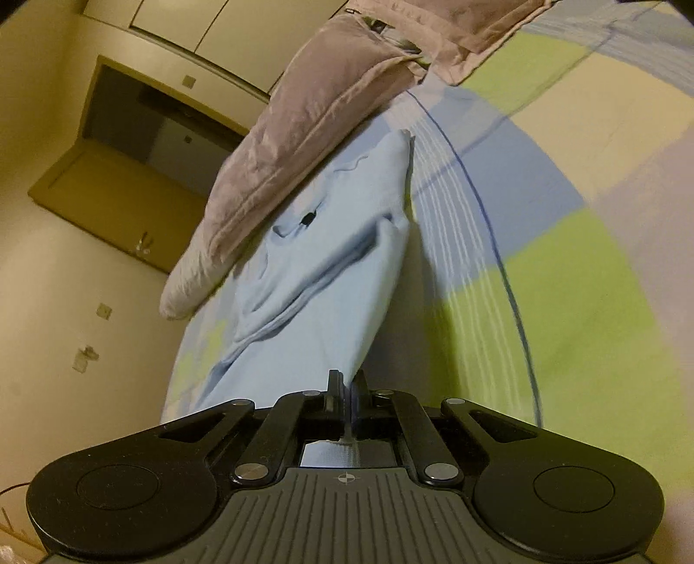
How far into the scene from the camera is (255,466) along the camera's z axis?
58 mm

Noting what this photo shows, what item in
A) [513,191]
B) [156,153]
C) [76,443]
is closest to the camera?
[513,191]

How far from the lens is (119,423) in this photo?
1.38 meters

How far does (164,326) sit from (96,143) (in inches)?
67.21

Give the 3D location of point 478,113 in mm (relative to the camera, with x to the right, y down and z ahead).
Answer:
(172, -219, 315)

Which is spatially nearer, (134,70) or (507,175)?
(507,175)

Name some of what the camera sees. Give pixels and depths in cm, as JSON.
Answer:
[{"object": "checked sheet", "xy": [564, 304], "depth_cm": 16.6}, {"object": "doorway", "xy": [143, 143], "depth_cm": 244.4}]

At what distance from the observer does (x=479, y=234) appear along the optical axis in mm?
254

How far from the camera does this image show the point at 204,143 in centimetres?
269.7

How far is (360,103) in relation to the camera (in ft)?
1.80

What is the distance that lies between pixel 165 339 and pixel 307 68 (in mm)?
1730

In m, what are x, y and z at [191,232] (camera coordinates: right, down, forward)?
(-1.074, -0.468, 2.211)

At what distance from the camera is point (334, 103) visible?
563 millimetres

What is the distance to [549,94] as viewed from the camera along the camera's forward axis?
8.88 inches

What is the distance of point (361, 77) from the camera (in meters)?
0.51

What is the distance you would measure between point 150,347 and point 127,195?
1.18 meters

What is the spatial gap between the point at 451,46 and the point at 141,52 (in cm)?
229.5
